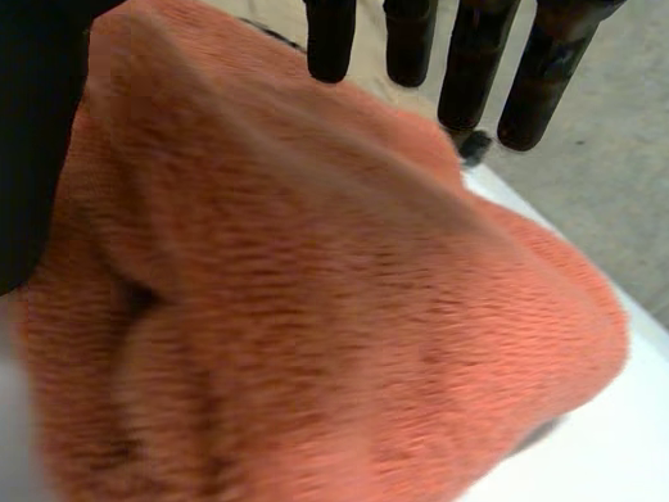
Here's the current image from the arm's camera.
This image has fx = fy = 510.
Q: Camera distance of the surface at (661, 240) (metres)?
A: Looks like 0.598 m.
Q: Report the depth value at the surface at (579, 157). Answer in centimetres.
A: The surface at (579, 157) sits about 66.9 cm away.
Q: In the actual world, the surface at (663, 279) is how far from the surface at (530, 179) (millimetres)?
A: approx 206 mm
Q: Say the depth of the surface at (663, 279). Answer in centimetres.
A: Estimated at 59.3 cm.
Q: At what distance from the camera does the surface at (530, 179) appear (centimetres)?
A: Close to 71.0 cm.
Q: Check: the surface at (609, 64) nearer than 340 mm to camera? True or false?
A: False.
